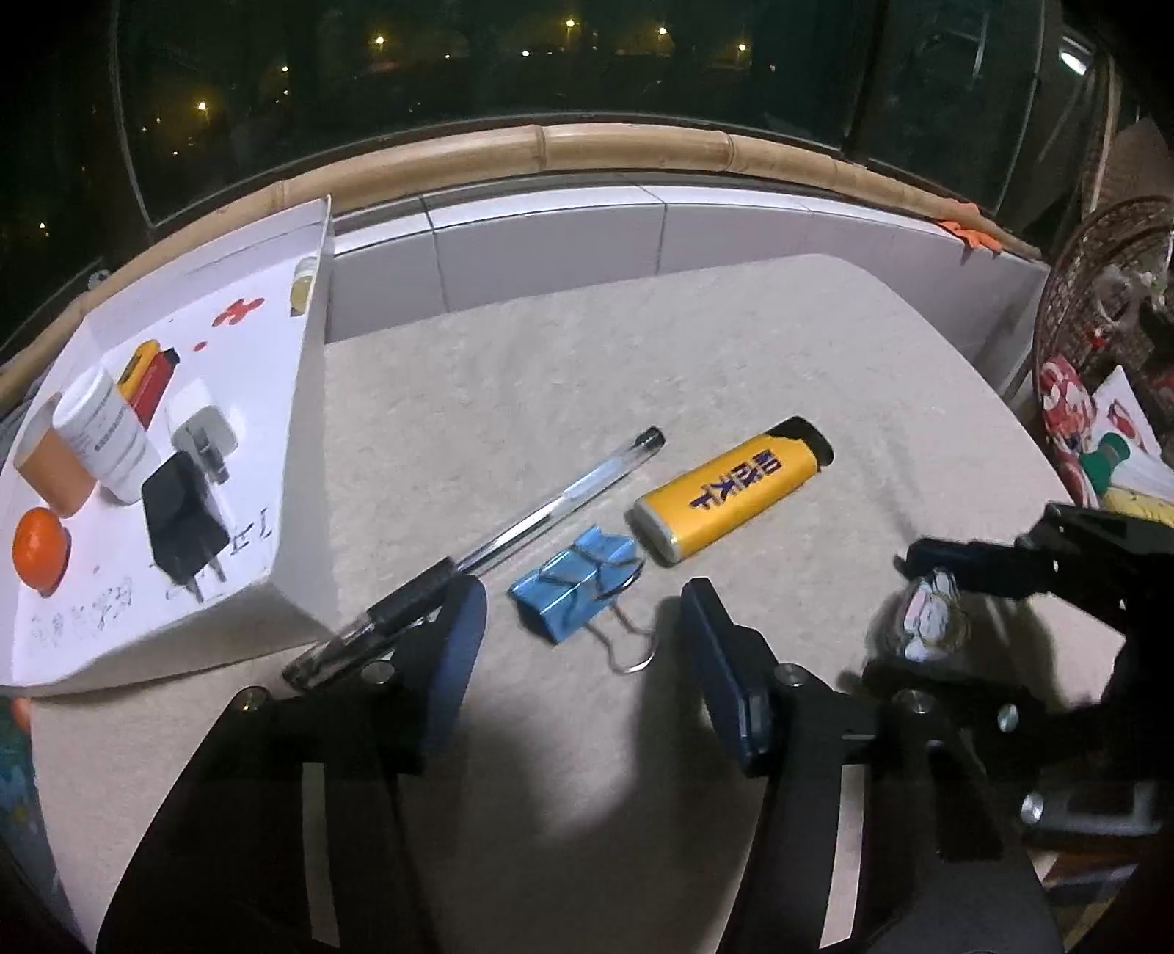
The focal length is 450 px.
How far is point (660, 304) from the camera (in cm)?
22.0
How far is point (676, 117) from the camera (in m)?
0.364
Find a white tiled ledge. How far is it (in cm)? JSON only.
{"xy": [551, 235], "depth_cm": 32.5}
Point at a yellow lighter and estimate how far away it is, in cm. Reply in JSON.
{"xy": [734, 500], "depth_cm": 13.7}
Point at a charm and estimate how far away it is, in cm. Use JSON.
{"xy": [929, 617], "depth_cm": 10.8}
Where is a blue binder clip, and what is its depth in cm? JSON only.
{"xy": [573, 588], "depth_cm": 11.8}
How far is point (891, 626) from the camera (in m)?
0.113
